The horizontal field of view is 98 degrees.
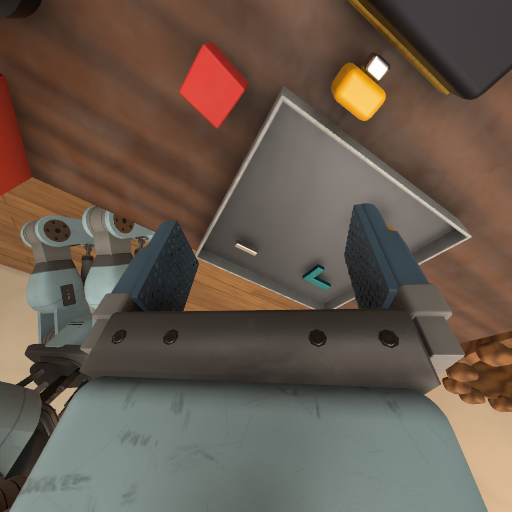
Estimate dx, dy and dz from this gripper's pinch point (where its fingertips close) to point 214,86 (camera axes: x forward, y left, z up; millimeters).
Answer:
(43, 38, 124)

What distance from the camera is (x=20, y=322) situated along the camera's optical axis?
1910mm

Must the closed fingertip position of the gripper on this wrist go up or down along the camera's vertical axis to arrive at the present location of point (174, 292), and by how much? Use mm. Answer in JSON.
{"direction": "down", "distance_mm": 30}

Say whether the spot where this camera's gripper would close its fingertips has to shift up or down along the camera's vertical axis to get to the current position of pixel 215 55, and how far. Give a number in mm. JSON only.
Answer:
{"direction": "up", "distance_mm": 138}

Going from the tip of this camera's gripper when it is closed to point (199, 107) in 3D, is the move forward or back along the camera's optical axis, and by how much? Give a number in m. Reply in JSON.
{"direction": "forward", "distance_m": 0.055}

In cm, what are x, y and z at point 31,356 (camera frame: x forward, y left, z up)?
(78.7, 80.3, -36.0)

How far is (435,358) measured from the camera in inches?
2.37

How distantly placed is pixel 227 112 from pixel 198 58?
0.127 feet

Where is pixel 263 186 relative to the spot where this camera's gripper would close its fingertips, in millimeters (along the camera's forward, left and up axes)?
(127, -4, 71)

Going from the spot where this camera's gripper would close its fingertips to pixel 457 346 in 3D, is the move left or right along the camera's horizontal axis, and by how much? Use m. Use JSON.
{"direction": "right", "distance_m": 0.050}

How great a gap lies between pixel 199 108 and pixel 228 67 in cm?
3.8

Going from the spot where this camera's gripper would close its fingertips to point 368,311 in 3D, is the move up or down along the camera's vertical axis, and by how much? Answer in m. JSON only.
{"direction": "down", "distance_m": 0.026}

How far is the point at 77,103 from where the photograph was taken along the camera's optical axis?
0.233 metres

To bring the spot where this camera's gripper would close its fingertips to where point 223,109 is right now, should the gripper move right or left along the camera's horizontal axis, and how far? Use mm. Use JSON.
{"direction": "left", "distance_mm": 32}

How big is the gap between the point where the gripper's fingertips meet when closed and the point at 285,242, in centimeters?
19.2

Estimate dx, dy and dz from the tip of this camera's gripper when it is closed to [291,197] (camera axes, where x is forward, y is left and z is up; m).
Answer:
(0.133, -0.038, 0.060)

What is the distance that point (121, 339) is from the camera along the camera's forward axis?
2.70 inches

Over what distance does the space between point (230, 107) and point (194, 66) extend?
1.43 inches

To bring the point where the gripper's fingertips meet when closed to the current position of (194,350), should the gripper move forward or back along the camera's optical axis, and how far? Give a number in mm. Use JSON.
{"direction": "back", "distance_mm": 68}

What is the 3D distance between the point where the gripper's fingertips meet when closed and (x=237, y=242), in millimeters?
184
